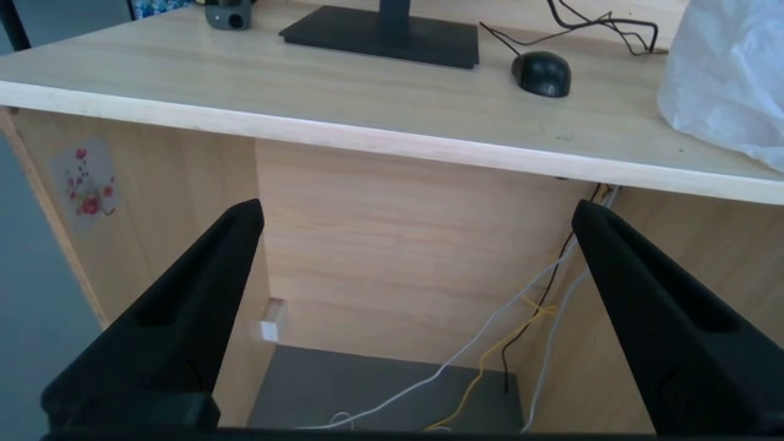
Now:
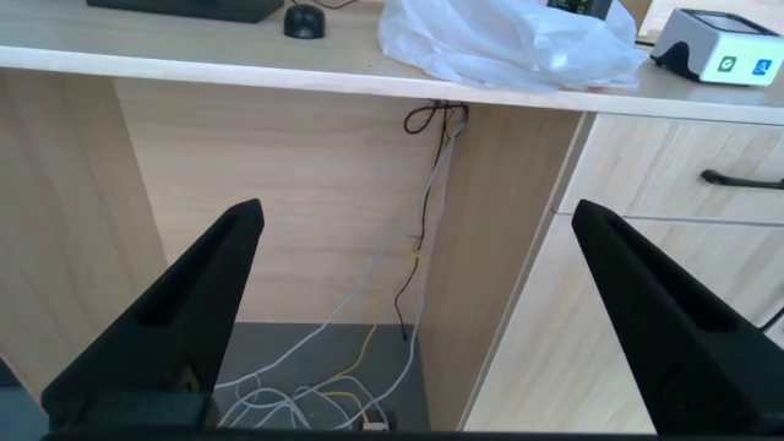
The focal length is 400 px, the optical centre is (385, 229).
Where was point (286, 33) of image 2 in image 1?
[523, 88]
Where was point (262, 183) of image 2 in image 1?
[381, 216]
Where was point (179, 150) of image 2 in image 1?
[301, 178]
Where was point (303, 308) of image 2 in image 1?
[394, 343]
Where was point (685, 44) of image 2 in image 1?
out of view
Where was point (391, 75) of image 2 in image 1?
[725, 170]
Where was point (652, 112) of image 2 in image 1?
out of view
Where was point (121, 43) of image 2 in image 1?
[361, 100]
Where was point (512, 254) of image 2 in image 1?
hidden
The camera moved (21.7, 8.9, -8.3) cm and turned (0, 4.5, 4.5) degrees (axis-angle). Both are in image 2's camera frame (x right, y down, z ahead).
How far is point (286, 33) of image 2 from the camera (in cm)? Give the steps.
In image 1: (523, 88)
Lens distortion: small
With the camera's turn undone = (523, 88) rotated by (0, -4.5, -4.5) degrees = (478, 82)
Parallax in x = 478 − 286 = 192 px
Pixels from centre = 478 − 385 = 93 px
Depth = (focal length × move right − pixels from centre × move ahead) ÷ parallax = (400 × 21.7 − 93 × (-8.3)) ÷ 192 = (8680 − (-771.9)) ÷ 192 = 9451.9 ÷ 192 = 49.2 cm
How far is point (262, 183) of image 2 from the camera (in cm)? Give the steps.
In image 1: (381, 216)
Lens distortion: small
With the camera's turn undone = (381, 216) rotated by (0, -4.5, -4.5) degrees = (349, 218)
Parallax in x = 349 − 262 = 87 px
Pixels from centre = 349 − 385 = -36 px
Depth = (focal length × move right − pixels from centre × move ahead) ÷ parallax = (400 × 21.7 − (-36) × (-8.3)) ÷ 87 = (8680 − 298.8) ÷ 87 = 8381.2 ÷ 87 = 96.3 cm
